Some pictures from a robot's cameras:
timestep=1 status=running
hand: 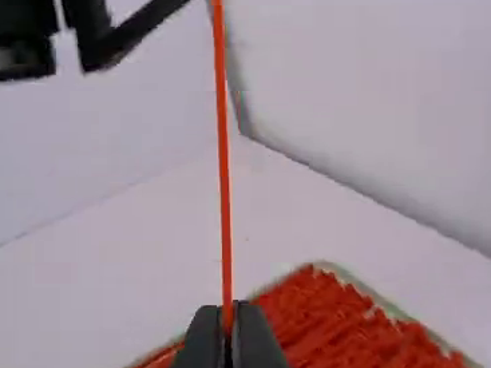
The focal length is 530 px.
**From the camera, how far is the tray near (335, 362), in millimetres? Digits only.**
487

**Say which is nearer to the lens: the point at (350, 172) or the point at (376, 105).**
point at (376, 105)

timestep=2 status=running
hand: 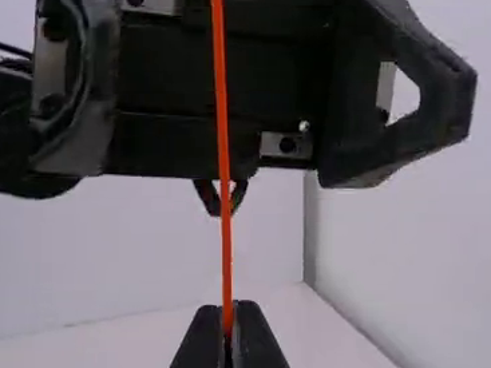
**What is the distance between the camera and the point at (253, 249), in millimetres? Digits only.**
976

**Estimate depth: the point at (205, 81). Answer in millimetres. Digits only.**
175

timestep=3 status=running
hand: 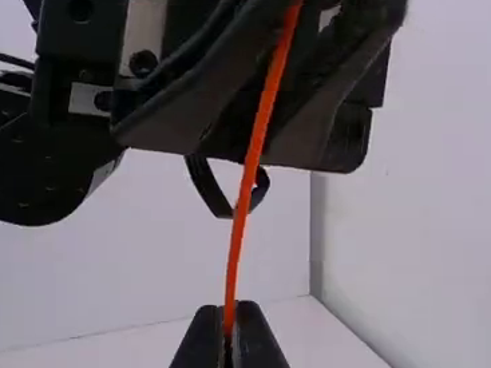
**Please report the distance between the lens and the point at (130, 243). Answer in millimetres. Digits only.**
869

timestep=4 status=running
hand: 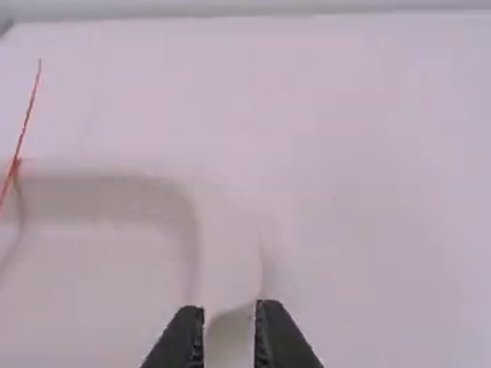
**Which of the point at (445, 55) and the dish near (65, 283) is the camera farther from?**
point at (445, 55)

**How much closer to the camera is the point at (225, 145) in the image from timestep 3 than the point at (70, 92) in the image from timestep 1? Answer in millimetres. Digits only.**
681

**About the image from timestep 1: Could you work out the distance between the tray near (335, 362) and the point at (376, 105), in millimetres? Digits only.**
334

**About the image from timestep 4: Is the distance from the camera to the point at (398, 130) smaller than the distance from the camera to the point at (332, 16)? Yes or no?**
yes

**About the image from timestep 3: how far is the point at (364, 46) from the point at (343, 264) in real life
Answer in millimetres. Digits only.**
884

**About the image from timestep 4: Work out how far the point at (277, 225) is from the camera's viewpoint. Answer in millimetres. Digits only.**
327

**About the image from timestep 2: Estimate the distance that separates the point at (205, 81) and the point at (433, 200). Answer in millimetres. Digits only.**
598

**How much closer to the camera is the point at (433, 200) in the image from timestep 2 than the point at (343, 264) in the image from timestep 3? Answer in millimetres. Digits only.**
229

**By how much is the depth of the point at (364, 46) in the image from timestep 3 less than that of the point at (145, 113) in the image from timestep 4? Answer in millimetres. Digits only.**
328

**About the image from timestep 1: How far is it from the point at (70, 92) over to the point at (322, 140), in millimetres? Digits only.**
404

